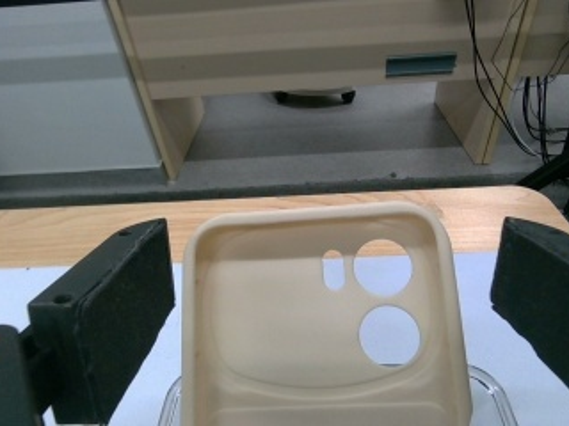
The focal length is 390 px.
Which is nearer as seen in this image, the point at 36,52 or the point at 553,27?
the point at 553,27

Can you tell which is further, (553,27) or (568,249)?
(553,27)

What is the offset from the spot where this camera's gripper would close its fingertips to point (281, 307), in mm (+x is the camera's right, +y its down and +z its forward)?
(-14, 24, 11)

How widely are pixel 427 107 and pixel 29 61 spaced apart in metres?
1.59

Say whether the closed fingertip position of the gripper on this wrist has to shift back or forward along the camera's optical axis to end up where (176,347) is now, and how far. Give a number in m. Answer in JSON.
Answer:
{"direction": "forward", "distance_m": 0.104}

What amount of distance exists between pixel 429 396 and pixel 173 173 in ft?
4.89

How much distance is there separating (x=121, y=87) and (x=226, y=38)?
15.13 inches

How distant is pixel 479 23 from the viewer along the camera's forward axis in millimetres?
1078

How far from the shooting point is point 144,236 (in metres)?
0.08

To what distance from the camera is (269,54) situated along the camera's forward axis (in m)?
1.19

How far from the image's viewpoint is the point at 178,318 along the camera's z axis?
9.13 inches

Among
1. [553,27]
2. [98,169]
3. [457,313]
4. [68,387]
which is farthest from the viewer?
[98,169]

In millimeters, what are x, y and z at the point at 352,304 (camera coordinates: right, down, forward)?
(22, 29, 122)

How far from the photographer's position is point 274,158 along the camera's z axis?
1.58 meters

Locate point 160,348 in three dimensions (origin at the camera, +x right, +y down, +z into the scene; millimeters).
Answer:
(-68, 75, 215)

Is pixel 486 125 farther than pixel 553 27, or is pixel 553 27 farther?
pixel 486 125

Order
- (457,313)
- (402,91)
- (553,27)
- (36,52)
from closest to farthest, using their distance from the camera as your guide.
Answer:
(457,313) → (553,27) → (36,52) → (402,91)

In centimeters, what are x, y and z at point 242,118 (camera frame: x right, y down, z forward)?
(-20.1, -46.4, 189.2)

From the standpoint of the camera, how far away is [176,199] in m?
1.42

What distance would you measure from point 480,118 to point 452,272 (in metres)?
1.45

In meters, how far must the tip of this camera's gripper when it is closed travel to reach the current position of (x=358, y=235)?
0.02

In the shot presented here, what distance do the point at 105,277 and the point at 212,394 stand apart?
0.07 meters

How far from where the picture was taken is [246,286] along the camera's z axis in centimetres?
12.5

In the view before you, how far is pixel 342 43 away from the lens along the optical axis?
115.4 cm

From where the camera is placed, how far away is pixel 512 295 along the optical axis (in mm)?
87

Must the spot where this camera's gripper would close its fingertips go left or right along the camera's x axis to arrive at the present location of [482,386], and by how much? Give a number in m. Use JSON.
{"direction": "right", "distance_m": 0.082}

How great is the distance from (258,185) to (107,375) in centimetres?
138.4
